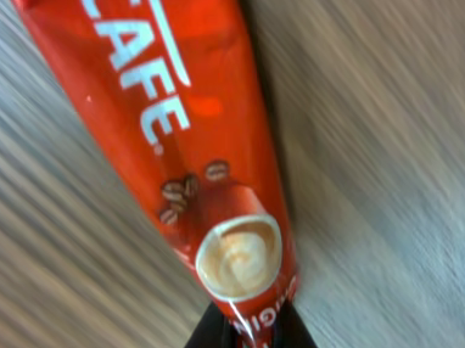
Please give the three-axis offset from the jaws to the wrapper at (133, 21). Answer: 0.8 inches left, 2.6 inches up and 0.1 inches back.
